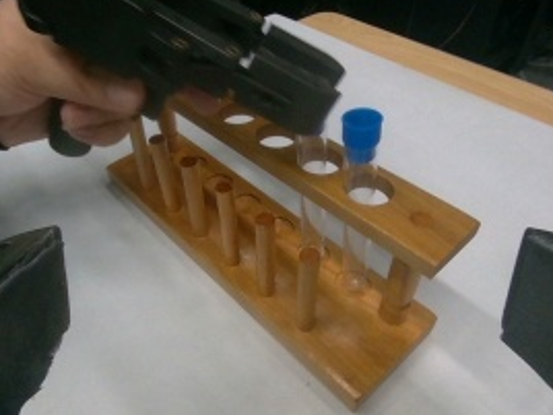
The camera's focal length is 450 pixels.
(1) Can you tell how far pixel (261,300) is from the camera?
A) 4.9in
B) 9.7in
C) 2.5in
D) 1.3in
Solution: B
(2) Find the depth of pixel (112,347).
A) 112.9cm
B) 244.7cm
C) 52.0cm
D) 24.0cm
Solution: D
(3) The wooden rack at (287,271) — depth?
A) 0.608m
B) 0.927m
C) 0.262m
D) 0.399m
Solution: C
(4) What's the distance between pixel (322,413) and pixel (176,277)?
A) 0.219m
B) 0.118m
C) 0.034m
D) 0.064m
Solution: B
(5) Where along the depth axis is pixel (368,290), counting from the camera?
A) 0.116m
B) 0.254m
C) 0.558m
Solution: B
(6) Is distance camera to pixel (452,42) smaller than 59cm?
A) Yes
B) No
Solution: B
